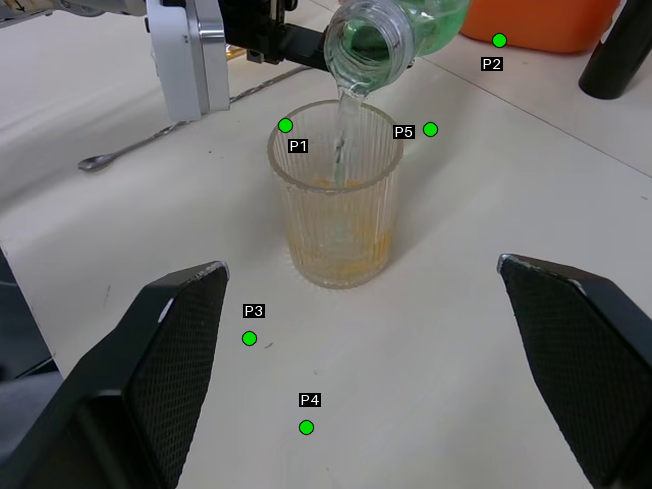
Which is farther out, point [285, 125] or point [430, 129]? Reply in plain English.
I'd go with point [430, 129].
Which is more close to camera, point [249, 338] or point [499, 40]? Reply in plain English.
Point [249, 338] is in front.
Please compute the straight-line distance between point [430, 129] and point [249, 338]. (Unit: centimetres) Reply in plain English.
Roughly 22.8 cm in a straight line.
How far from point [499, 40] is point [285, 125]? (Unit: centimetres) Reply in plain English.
Approximately 30.9 cm.
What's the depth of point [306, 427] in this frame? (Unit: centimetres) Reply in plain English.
Looks like 21.0 cm.
